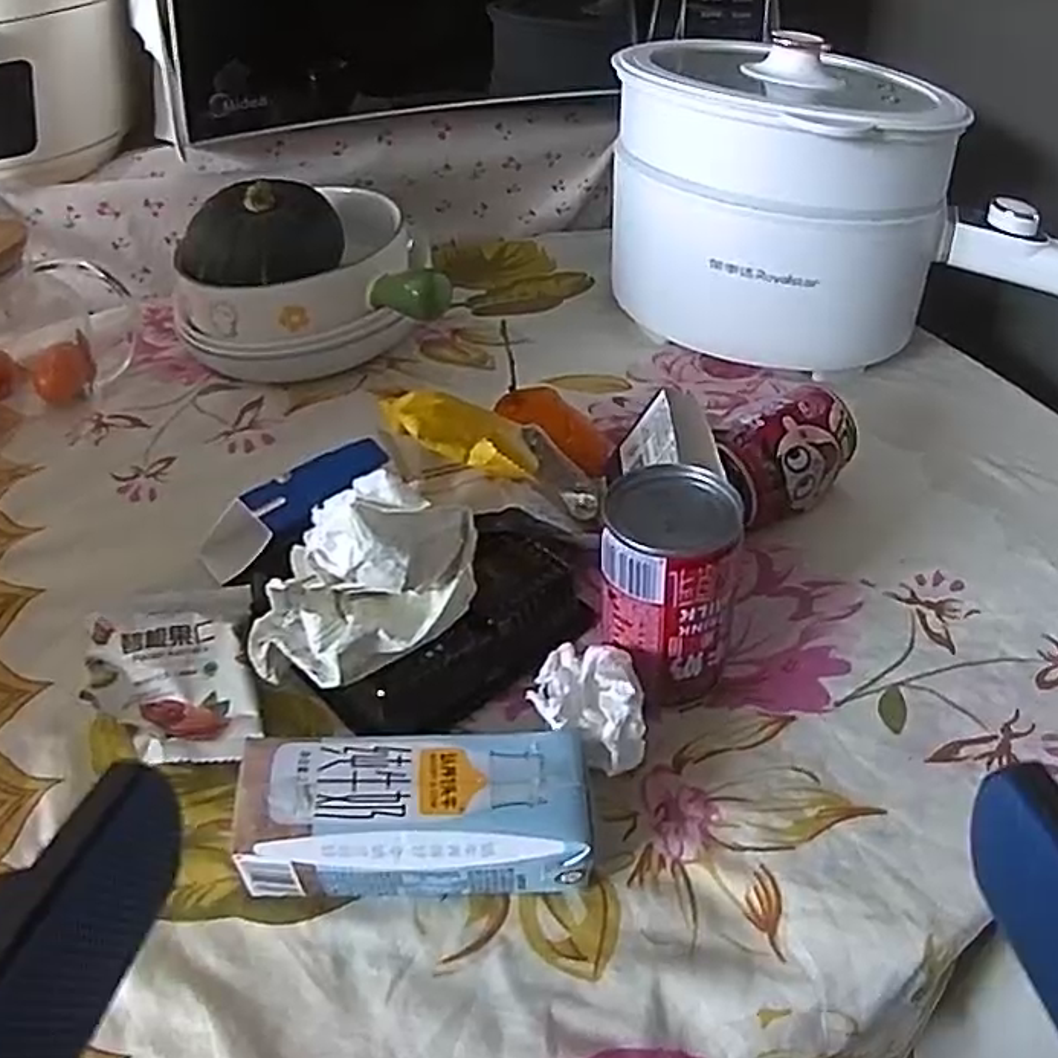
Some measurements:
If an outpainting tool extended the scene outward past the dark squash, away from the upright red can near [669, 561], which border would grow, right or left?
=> Left
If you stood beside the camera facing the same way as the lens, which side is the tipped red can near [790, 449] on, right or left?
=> Right
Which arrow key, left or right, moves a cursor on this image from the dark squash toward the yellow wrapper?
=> Right
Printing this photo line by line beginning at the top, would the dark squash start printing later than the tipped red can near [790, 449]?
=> No
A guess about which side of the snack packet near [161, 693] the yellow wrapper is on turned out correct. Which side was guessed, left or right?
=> Right
